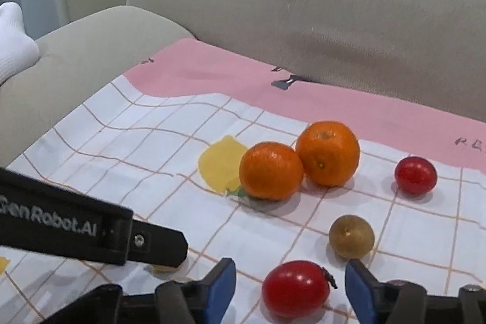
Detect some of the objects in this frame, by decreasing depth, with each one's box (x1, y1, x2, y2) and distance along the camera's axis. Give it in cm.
yellow fruit: [198, 136, 248, 194], 26.7 cm
red cherry tomato: [394, 157, 438, 196], 23.5 cm
brown round fruit: [329, 215, 375, 260], 18.8 cm
red cherry tomato: [261, 261, 336, 319], 16.3 cm

